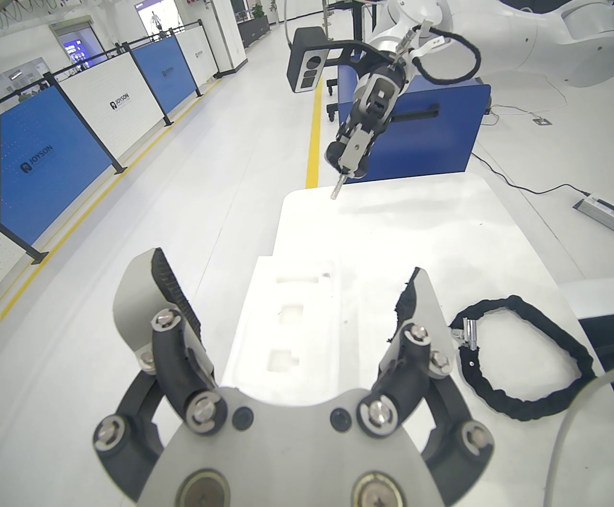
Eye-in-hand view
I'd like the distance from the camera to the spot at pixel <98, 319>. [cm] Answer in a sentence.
The distance from the camera to the spot at pixel <98, 319> is 136.9 centimetres.
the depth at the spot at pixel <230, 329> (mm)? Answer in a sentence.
The distance from the camera to the spot at pixel <230, 329> is 1160 millimetres.
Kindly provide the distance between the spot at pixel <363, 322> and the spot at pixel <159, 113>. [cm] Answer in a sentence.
The distance of the spot at pixel <363, 322> from the spot at pixel <159, 113> is about 443.6 centimetres.
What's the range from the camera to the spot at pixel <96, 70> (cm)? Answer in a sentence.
From where the picture was taken, the spot at pixel <96, 70> is about 243.7 centimetres away.
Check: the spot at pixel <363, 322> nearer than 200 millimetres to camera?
no
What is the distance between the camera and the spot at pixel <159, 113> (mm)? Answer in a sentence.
From the lens, the spot at pixel <159, 113> is about 3454 millimetres away.
